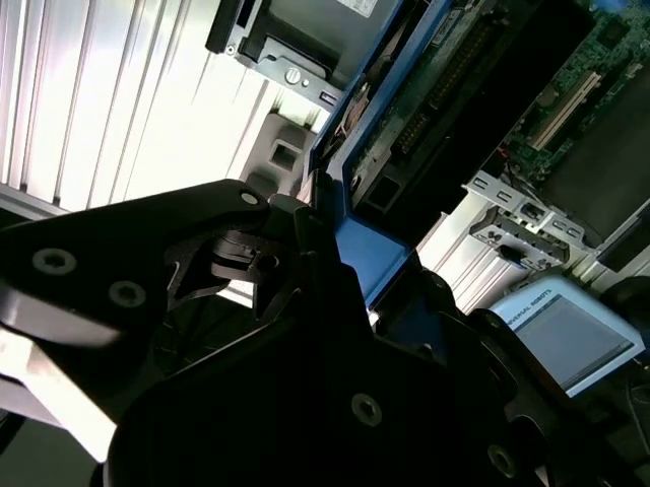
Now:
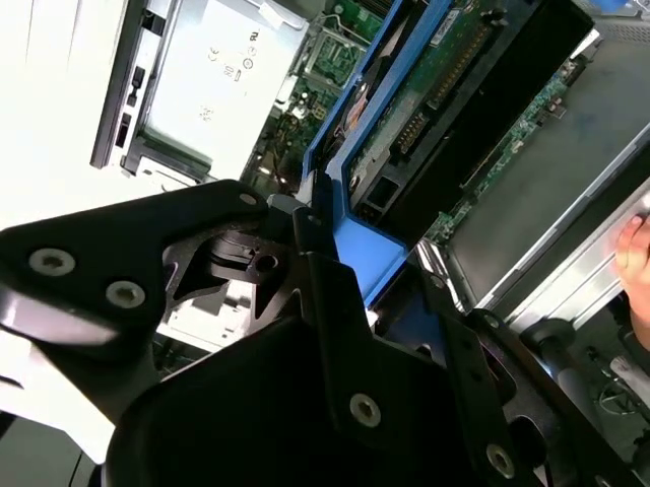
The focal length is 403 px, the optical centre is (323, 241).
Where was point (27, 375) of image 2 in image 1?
on the gripper
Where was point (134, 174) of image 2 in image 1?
[255, 60]
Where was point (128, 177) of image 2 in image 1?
[247, 64]
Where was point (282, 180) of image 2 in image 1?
hidden
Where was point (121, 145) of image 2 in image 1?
[243, 24]
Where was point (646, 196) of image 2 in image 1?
out of view
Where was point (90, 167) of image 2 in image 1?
[202, 55]
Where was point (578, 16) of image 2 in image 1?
on the gripper
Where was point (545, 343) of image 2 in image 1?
[631, 302]
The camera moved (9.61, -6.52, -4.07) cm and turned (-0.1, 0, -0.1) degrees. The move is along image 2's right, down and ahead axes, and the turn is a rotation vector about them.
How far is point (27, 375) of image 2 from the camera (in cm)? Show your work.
Same point in image 1: it moves with the camera, so can't triangulate
Estimated depth: about 6.8 cm
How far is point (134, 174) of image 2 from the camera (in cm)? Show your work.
Same point in image 1: (255, 60)
Lens distortion: small
Corrected for the turn = (255, 60) rotated by (0.1, 0, 0.1) degrees = (255, 59)
Shift in x = 255 - 134 = 121 px
Pixels from centre = 255 - 323 = -68 px
Depth = (focal length * move right - pixels from centre * move ahead) / shift = (403 * 9.61 - (-68) * (-4.07)) / 121 = (3872.83 - 276.76) / 121 = 3596.07 / 121 = 29.7 cm
